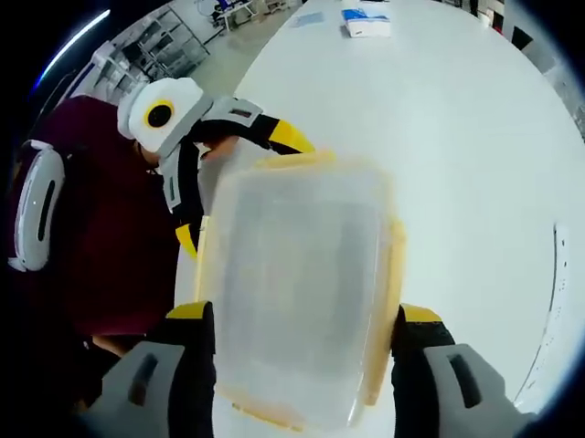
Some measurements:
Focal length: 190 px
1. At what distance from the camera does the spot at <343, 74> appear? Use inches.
The spot at <343, 74> sits about 10.1 in away.
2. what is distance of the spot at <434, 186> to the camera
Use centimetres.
The spot at <434, 186> sits about 17.4 cm away.
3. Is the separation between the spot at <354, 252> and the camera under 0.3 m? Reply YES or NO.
YES.
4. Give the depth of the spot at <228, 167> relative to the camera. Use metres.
Roughly 0.270 m from the viewpoint.
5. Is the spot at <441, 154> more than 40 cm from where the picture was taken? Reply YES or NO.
NO.
